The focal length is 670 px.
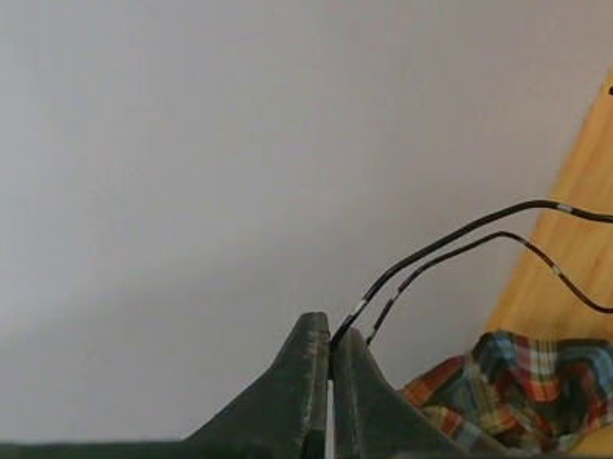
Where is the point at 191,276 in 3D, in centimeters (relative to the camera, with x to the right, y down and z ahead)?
(-9.9, 4.1, 58.6)

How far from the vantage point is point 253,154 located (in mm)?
559

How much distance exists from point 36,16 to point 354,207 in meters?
0.298

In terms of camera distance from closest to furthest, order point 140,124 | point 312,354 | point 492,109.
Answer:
point 312,354 < point 140,124 < point 492,109

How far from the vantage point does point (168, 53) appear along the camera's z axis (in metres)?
0.505

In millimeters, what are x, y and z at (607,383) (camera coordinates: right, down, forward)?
(258, 132, 556)

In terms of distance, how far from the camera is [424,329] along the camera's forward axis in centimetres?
70.0

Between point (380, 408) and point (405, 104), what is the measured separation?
517 mm

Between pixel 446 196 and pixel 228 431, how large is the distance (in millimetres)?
578

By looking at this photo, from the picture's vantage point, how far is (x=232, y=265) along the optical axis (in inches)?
23.44

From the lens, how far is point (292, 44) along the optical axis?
1.747 ft

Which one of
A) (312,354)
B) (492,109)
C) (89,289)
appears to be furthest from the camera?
(492,109)

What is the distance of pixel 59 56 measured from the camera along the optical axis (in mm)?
482

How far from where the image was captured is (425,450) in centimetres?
7.6

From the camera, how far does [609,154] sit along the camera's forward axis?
2.025 feet

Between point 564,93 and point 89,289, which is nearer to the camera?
point 89,289

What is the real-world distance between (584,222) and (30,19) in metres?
0.500

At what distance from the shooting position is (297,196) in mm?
588

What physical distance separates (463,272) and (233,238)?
249mm

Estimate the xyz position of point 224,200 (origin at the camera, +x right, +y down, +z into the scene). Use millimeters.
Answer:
(-68, -24, 567)

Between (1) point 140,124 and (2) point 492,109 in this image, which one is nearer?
(1) point 140,124

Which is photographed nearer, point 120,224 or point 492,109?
point 120,224

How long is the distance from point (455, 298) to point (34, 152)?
426 mm
